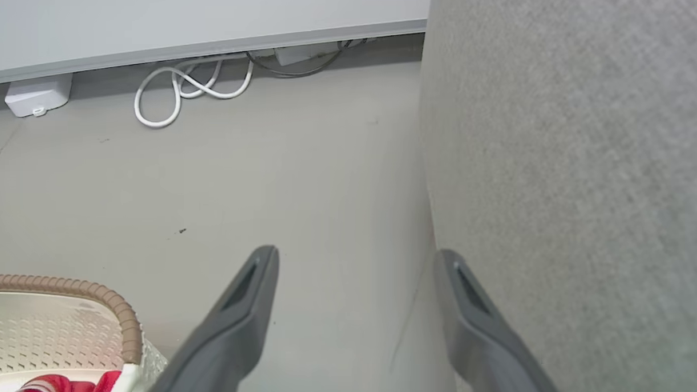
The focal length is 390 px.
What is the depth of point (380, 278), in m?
0.425
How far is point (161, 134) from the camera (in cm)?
58.6
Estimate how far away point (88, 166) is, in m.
0.559
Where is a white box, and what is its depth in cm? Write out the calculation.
Location: (37, 94)
Endpoints: (6, 102), (69, 91)
Size in the image = √((69 − 6)² + (102 − 91)²) = 64 px
True size ≈ 9.8 cm
Distance from the camera = focal length × true size ÷ size in the image = 390 × 9.8 ÷ 64 = 59.7 cm
